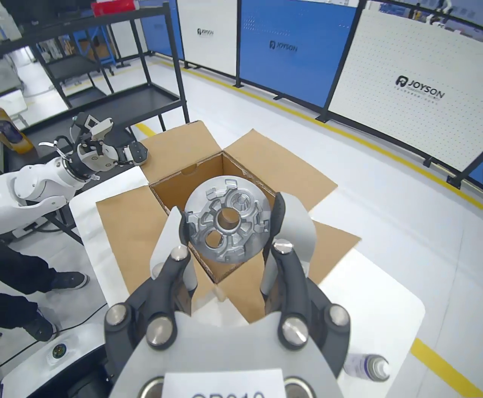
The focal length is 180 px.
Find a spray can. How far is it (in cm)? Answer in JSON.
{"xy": [368, 366], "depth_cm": 30.2}
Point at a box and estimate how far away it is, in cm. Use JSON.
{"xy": [185, 155], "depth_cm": 50.2}
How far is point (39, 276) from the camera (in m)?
0.836
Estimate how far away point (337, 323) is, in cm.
6.3
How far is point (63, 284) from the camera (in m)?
0.937
